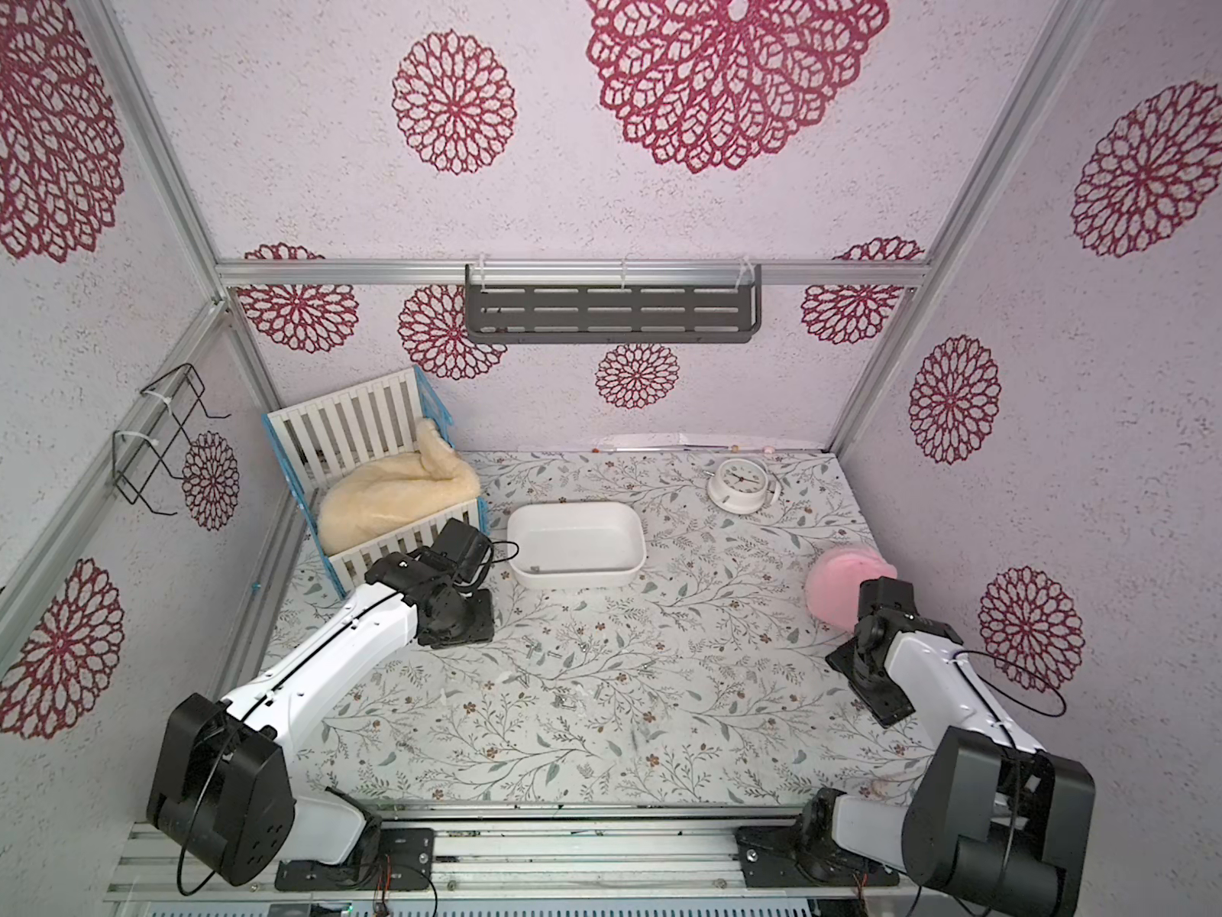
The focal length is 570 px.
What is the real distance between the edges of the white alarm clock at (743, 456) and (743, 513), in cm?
12.4
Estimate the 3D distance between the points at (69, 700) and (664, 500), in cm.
98.0
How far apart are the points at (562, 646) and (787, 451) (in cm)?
68.6
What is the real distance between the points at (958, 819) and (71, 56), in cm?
118.9
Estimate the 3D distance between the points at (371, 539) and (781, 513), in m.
0.790
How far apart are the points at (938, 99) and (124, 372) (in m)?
1.172
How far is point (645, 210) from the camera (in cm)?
89.9
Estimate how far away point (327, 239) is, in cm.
92.4
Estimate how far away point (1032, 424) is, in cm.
78.1
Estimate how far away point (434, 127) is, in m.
0.806
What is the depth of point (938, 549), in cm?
97.5
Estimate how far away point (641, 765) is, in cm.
83.2
